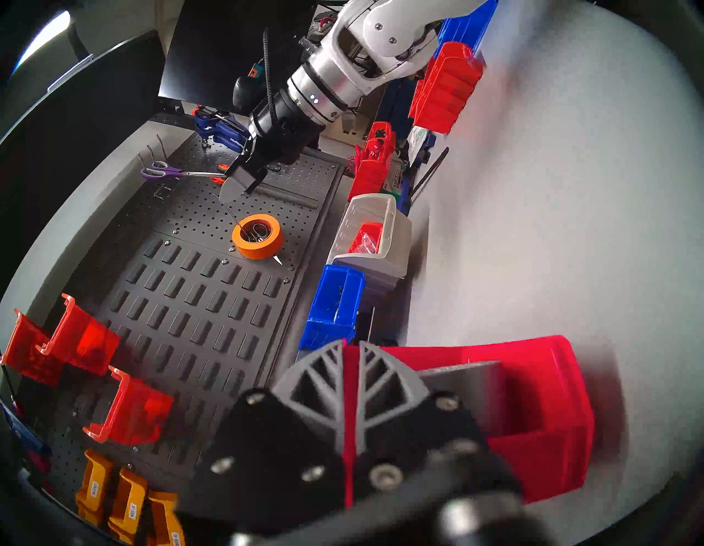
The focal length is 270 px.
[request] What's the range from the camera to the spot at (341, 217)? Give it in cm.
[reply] 79.0 centimetres
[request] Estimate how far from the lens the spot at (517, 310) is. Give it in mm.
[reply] 204 millimetres
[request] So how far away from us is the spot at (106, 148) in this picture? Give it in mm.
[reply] 651 millimetres
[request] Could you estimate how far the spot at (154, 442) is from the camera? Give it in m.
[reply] 0.403 metres
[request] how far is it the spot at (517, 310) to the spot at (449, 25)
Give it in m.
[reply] 0.606 metres
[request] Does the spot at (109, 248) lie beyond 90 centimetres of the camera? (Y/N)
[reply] N
